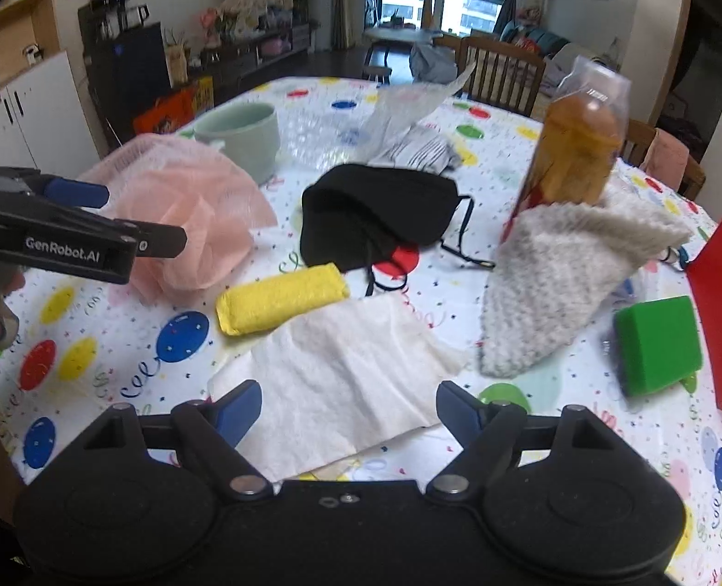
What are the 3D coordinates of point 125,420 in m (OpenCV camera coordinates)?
(-0.066, 0.035, 0.074)

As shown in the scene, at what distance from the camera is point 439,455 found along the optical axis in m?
0.17

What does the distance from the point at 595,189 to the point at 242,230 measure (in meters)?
0.26

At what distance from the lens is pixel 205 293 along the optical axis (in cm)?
24.1

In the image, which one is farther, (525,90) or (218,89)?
(218,89)

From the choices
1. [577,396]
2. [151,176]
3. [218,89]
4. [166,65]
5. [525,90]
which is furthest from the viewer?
[218,89]

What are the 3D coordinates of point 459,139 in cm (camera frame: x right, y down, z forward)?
(13.7, -21.3, 42.7)

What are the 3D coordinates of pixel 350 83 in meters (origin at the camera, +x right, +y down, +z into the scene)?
(-0.018, -0.398, 0.566)

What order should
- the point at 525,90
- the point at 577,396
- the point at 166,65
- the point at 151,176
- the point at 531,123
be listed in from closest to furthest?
1. the point at 151,176
2. the point at 577,396
3. the point at 531,123
4. the point at 525,90
5. the point at 166,65

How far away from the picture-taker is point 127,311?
0.744 ft

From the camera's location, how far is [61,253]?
0.326ft

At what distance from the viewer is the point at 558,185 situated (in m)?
0.21

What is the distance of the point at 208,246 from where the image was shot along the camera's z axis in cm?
20.8

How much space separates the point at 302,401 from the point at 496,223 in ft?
0.80

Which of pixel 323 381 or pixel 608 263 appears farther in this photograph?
pixel 608 263

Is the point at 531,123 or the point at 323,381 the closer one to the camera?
the point at 323,381

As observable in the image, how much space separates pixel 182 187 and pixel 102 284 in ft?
0.47

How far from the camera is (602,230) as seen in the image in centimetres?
21.1

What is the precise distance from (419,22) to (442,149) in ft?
15.18

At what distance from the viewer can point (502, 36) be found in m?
2.89

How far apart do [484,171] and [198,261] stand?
32.7 centimetres

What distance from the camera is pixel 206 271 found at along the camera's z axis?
214 millimetres

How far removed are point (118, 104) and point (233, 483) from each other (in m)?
2.35
